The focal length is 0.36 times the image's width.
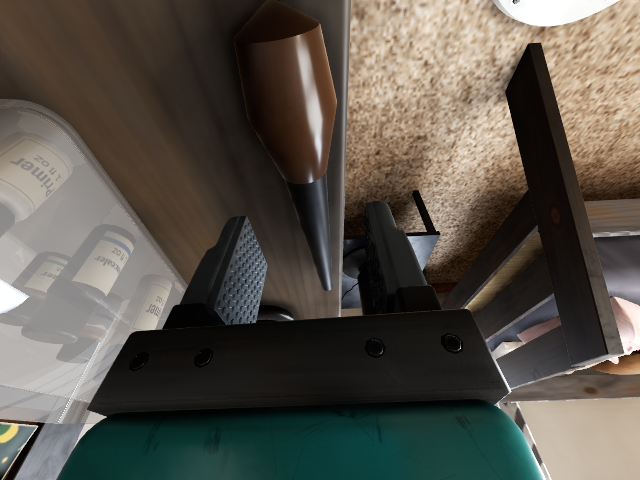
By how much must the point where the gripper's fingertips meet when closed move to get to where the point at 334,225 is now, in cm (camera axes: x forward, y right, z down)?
(5.2, 1.6, -0.9)

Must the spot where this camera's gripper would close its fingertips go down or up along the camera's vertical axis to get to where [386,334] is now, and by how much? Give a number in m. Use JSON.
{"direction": "down", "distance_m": 0.025}

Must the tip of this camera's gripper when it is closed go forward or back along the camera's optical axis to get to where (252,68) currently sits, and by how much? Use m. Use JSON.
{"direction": "back", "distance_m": 0.052}

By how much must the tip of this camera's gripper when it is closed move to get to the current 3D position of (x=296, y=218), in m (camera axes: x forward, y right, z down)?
(0.046, -0.012, -0.014)

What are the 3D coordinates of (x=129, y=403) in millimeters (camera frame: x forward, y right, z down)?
(57, -44, 38)

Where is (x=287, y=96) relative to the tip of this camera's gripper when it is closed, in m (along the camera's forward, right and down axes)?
(-0.048, -0.006, -0.047)

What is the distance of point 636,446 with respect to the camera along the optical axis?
1.236 m

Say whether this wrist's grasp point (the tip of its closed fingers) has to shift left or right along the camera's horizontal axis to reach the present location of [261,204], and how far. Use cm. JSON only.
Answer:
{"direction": "left", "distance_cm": 3.4}

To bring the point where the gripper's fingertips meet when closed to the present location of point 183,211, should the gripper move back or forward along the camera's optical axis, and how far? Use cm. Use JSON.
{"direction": "forward", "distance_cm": 3.8}

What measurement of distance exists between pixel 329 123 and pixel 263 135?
26 millimetres

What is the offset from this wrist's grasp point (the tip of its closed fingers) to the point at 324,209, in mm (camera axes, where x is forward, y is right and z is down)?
(6, 7, -16)

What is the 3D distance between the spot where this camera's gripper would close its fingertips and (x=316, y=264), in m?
0.053

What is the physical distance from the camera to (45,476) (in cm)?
37.6

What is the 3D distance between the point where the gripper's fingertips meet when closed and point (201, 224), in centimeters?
9.5

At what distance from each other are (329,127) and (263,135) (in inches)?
1.04

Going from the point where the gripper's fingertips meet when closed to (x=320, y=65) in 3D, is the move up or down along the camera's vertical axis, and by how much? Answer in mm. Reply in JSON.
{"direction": "up", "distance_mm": 57}

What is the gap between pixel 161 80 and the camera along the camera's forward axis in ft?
0.356

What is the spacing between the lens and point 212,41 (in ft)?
0.323

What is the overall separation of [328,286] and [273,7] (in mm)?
173

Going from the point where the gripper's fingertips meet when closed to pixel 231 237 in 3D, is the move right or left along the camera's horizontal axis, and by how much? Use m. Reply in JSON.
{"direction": "left", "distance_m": 0.034}
